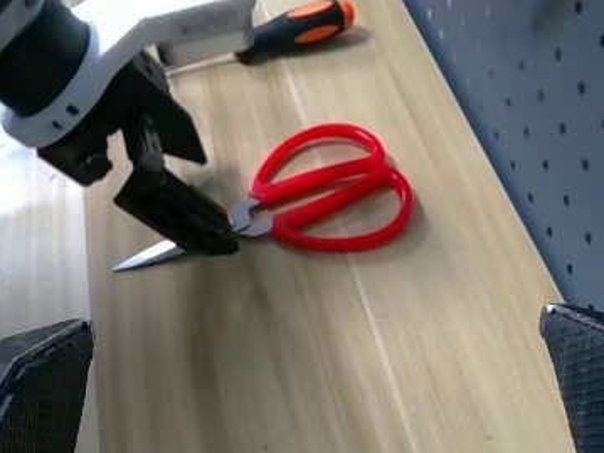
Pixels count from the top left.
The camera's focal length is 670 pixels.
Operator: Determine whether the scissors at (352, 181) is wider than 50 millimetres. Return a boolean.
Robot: true
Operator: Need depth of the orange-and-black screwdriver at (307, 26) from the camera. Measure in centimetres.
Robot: 44.2 centimetres
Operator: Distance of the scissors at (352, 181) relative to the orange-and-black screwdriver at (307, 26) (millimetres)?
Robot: 130 millimetres
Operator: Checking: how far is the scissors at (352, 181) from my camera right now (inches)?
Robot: 15.0 inches
